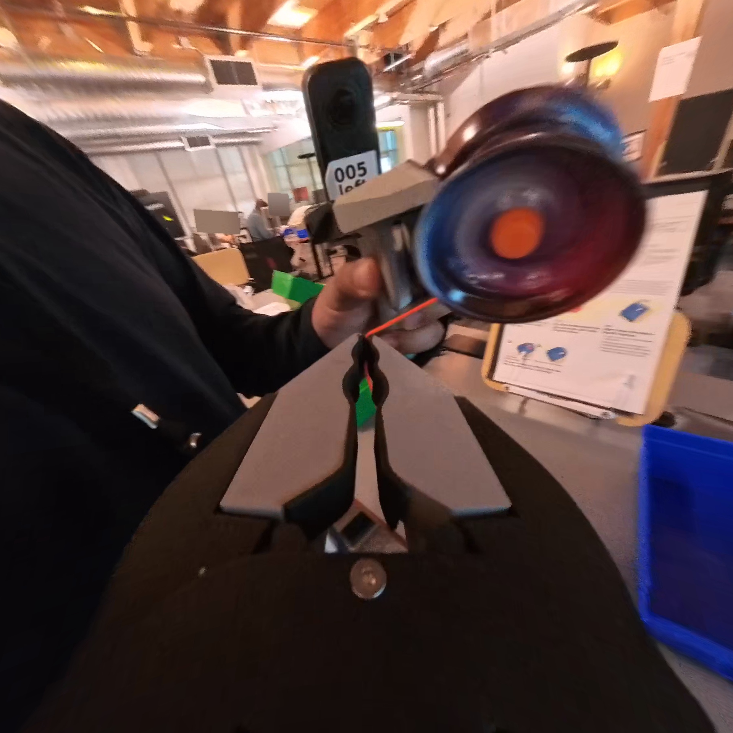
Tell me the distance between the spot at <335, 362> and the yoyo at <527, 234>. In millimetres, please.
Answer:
I'd say 72 millimetres.
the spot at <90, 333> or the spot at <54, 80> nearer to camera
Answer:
The spot at <90, 333>, by the look of it.
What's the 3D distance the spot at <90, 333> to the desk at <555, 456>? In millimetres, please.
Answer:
I'd say 722 millimetres.
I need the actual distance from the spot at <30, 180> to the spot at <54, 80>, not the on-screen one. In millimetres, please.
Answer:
About 4962 millimetres apart.
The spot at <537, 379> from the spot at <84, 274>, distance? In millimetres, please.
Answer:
Around 769 millimetres.
